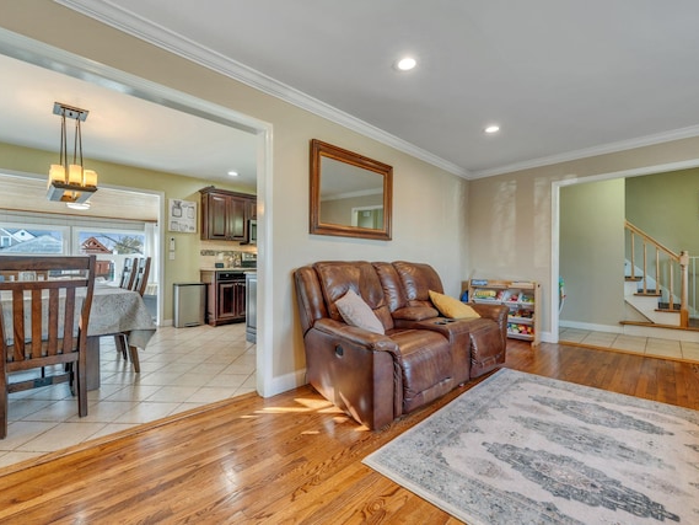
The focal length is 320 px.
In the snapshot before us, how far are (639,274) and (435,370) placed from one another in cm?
513

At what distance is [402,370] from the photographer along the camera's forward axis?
208 centimetres

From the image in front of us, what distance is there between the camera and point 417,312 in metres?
3.01

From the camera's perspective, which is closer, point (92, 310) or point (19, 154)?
point (92, 310)

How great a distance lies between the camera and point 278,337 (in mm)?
2614

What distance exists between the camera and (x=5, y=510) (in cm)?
132

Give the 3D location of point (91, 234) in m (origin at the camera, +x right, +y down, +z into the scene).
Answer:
(-4.65, -0.50, 5.70)

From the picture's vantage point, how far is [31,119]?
3.13 meters

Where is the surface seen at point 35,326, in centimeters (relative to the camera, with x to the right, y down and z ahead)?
(-190, 39, 190)

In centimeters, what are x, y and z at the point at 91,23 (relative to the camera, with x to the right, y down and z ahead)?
(-141, -130, 172)

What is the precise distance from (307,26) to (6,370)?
2682 mm

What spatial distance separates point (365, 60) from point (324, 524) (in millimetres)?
2641

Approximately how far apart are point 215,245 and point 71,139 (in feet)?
8.33

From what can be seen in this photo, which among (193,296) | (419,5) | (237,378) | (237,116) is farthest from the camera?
(193,296)

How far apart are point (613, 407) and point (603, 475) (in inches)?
39.2

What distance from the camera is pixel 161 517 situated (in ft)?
4.29

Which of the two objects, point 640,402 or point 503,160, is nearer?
point 640,402

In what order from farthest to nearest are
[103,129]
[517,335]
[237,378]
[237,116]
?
[517,335] > [103,129] > [237,378] > [237,116]

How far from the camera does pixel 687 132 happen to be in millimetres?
3444

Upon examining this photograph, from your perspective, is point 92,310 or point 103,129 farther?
point 103,129

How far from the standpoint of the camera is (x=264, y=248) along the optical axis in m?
2.55

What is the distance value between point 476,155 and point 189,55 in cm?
347

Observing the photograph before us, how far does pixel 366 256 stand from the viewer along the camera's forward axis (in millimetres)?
3459
